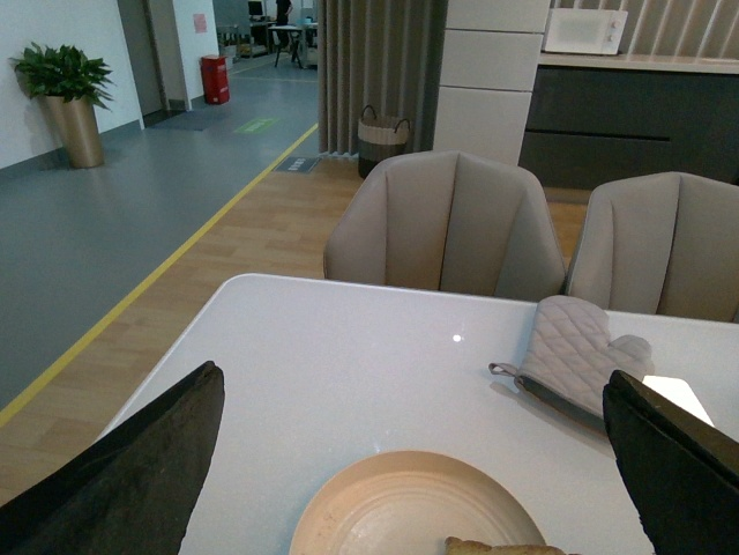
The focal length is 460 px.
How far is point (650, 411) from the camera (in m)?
0.084
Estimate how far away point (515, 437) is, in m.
0.536
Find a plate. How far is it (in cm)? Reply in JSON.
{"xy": [393, 509], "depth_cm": 45.3}
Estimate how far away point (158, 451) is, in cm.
7.4
